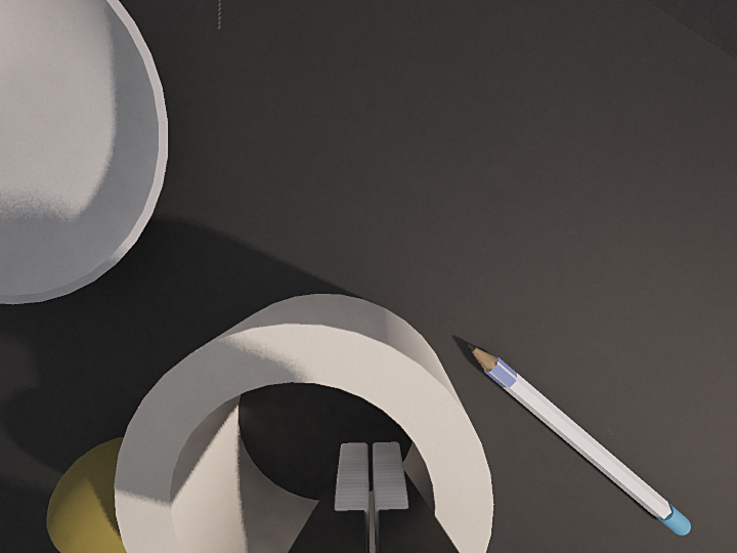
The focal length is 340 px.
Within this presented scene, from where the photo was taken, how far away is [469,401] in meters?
0.142

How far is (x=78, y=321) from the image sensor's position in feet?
0.466

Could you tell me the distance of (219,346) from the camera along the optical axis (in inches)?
3.61

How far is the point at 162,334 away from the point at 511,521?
0.170 meters

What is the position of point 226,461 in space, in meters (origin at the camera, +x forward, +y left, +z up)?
(0.132, 0.055, -0.072)

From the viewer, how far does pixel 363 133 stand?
0.428 ft

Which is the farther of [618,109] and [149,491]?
[618,109]

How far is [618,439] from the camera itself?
0.467 ft

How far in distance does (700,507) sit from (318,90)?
0.234 metres

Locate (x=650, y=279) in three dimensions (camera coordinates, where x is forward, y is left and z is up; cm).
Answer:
(13.4, -11.2, -0.1)

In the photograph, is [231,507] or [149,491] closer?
[149,491]

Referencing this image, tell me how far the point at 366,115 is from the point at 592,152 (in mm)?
87

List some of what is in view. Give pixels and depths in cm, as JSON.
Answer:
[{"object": "pencil", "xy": [581, 441], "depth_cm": 13.5}, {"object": "bowl", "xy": [74, 143], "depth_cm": 12.9}, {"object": "ball", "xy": [87, 504], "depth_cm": 11.1}]

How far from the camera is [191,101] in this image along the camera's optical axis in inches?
5.14

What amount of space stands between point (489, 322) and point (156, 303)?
0.450ft

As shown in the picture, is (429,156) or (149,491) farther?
(429,156)

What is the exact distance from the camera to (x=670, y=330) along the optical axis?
0.136 m

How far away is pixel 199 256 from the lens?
137mm
